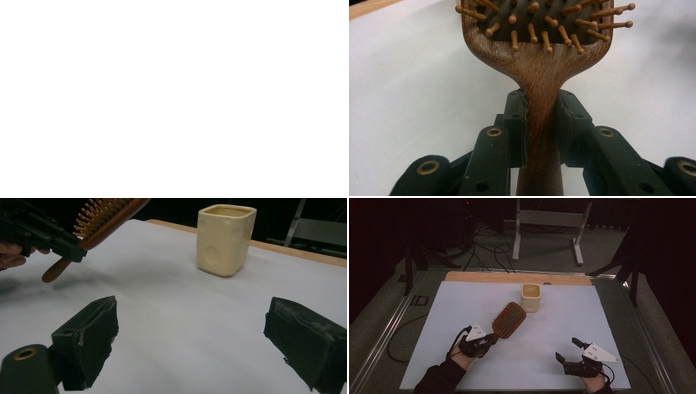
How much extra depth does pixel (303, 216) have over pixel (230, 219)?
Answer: About 119.1 cm further away.
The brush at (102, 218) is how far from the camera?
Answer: That's 24.4 cm.
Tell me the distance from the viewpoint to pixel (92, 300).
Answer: 29.6 cm, roughly.
